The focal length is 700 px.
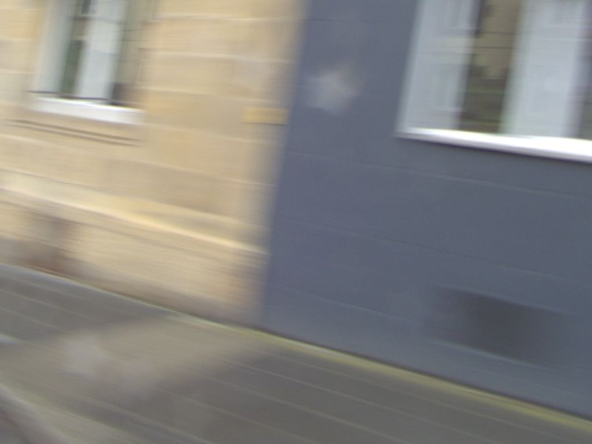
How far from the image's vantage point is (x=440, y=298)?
19.7 feet

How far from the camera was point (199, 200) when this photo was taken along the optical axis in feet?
23.1

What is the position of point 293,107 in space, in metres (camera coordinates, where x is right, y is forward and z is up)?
(-0.04, 6.65, 1.04)

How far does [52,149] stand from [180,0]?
227 centimetres

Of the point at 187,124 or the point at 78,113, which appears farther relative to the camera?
the point at 78,113

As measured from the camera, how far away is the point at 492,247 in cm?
589

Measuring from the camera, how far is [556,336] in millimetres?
5720

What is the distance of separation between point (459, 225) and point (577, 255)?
34.1 inches

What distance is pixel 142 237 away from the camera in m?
7.26

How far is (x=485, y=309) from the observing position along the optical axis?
19.8 feet

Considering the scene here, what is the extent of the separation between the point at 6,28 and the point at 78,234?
2.84 m

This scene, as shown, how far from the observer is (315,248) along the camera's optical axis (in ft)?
21.3

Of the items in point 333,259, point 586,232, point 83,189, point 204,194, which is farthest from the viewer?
point 83,189

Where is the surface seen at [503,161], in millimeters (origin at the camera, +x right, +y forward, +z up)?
(1620, 5874, 476)

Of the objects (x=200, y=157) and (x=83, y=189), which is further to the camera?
(x=83, y=189)

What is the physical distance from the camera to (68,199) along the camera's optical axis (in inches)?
304

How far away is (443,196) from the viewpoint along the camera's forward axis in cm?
605

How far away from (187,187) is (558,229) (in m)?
3.40

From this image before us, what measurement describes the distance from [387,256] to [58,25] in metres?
5.01

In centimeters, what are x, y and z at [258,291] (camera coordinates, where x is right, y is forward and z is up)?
(-37, 670, -62)

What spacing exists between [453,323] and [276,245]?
5.45 ft

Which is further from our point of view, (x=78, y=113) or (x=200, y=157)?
(x=78, y=113)

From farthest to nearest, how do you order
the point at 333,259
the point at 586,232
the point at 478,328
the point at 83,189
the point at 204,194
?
the point at 83,189 → the point at 204,194 → the point at 333,259 → the point at 478,328 → the point at 586,232
